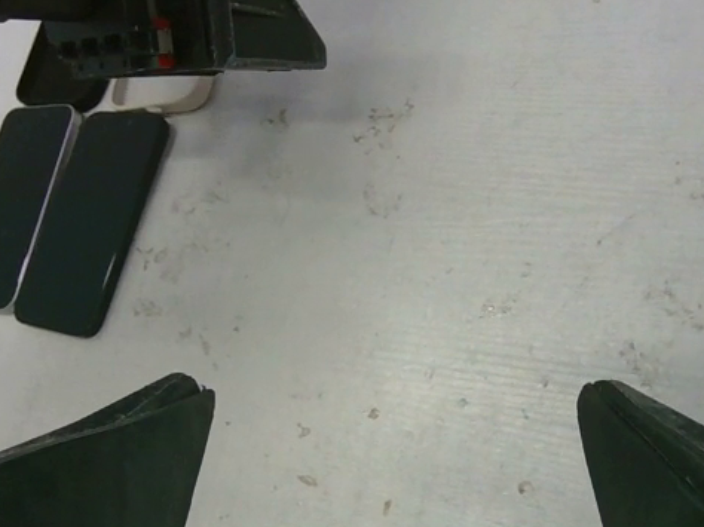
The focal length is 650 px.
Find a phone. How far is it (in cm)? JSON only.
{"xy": [100, 196], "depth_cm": 40.2}
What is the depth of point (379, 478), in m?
0.296
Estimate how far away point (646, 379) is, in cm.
26.9
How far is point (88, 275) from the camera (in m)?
0.387
